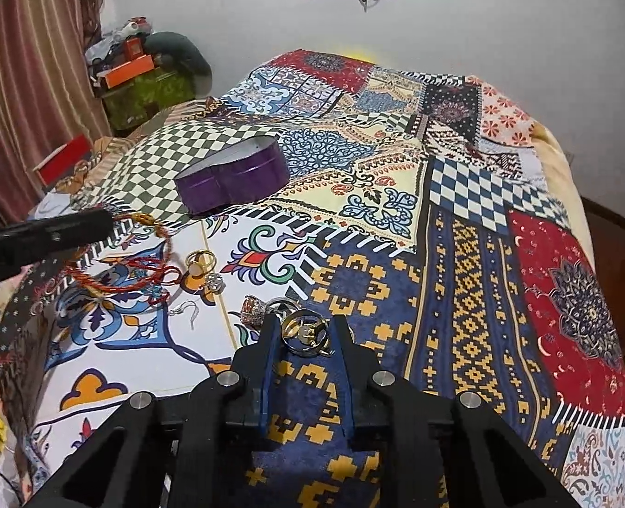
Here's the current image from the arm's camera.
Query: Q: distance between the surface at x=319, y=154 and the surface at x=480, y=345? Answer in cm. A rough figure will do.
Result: I get 24 cm.
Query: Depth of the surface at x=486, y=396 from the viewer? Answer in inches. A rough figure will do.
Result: Approximately 4 in.
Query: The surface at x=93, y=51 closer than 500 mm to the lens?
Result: no
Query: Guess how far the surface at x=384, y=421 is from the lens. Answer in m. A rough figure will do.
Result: 0.07 m, roughly.
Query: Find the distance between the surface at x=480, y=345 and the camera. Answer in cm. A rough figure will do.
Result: Around 13 cm.
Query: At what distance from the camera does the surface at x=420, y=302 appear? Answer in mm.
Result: 145 mm, roughly.
